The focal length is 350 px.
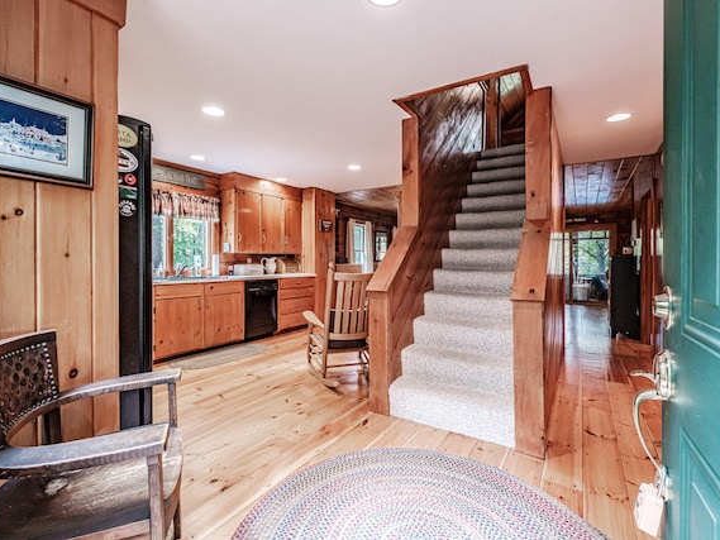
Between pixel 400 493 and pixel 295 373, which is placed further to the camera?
pixel 295 373

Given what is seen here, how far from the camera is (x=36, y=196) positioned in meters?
1.29

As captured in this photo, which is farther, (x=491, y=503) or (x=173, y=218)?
(x=173, y=218)

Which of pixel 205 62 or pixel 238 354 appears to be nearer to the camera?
pixel 205 62

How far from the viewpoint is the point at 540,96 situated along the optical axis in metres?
2.48

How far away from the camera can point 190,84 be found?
7.87 feet

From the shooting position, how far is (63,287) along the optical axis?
1.37 meters

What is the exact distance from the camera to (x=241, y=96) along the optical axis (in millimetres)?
2604

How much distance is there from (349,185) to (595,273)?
828 centimetres

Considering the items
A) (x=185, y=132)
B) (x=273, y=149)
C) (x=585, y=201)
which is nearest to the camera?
(x=185, y=132)

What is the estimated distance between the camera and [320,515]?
1.48m

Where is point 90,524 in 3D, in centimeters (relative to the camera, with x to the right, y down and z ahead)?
(-69, 65, 89)

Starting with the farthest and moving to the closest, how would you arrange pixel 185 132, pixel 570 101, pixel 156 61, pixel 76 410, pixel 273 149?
pixel 273 149 → pixel 185 132 → pixel 570 101 → pixel 156 61 → pixel 76 410

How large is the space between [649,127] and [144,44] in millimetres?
4034

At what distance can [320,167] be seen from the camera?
473 centimetres

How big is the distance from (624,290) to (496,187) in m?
2.75

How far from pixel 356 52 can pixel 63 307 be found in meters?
1.93

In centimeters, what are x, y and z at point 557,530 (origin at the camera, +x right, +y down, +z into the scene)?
(78, 103, 141)

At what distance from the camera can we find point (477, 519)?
146 centimetres

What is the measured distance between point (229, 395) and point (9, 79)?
236cm

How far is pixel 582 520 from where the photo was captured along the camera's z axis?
1.48 metres

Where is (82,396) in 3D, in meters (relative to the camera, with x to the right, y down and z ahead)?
(-0.98, 0.45, 1.24)

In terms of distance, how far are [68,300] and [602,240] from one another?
1200cm
